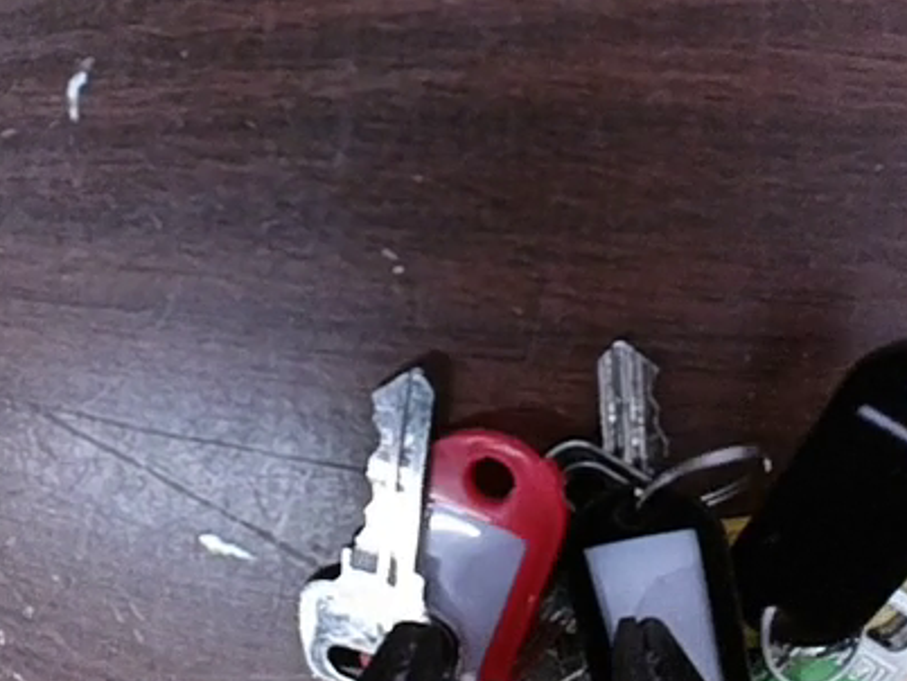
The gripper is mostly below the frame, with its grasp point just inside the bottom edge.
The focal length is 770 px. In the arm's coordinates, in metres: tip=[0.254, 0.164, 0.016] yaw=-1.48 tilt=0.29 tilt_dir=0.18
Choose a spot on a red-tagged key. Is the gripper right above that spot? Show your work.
Red-tagged key: at (495, 497)
Spot straight below the gripper: (526, 649)
Error right in the image: about -0.004 m
Error up in the image: about 0.023 m
Image right, in the arm's axes = (cos(yaw), sin(yaw)) = (cos(-1.48), sin(-1.48)) = (0.091, -0.996)
Image up, in the arm's axes = (-sin(yaw), cos(yaw)) = (0.996, 0.091)
Move = error right * image right + error up * image up = -0.004 * (0.091, -0.996) + 0.023 * (0.996, 0.091) = (0.023, 0.006) m
New position = tip + move = (0.254, 0.164) + (0.023, 0.006) = (0.277, 0.170) m
Distance to move = sqrt(0.023^2 + 0.006^2) = 0.024 m
Lined up (within 0.02 m)? 0.024 >= 0.02, so no
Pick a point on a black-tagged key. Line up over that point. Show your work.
Black-tagged key: at (896, 454)
Spot straight below the gripper: (526, 649)
Error right in the image: about 0.048 m
Error up in the image: about 0.028 m
Image right, in the arm's axes = (cos(yaw), sin(yaw)) = (cos(-1.48), sin(-1.48)) = (0.091, -0.996)
Image up, in the arm's axes = (-sin(yaw), cos(yaw)) = (0.996, 0.091)
Move = error right * image right + error up * image up = 0.048 * (0.091, -0.996) + 0.028 * (0.996, 0.091) = (0.032, -0.045) m
New position = tip + move = (0.254, 0.164) + (0.032, -0.045) = (0.286, 0.119) m
Distance to move = sqrt(0.032^2 + (-0.045)^2) = 0.055 m
Lined up before moving (within 0.02 m)? 0.055 >= 0.02, so no
